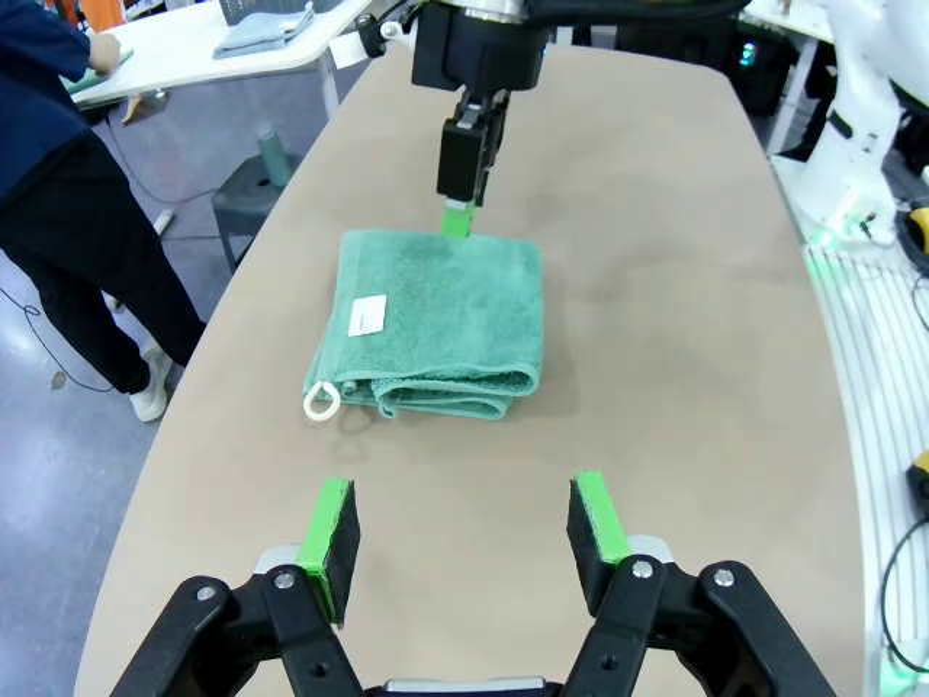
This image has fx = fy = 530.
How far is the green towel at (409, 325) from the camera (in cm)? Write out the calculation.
Physical size ≈ 17.3 cm
Opposite edges: (330, 321), (542, 332)
Apparent size = √((542 - 330)² + (332 - 321)²) = 212 px
Distance from the camera = focal length · physical size / apparent size = 530 · 17.3 / 212 = 43.2 cm
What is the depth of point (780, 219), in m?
0.524
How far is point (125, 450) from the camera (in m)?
1.361
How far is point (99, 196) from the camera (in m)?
0.813
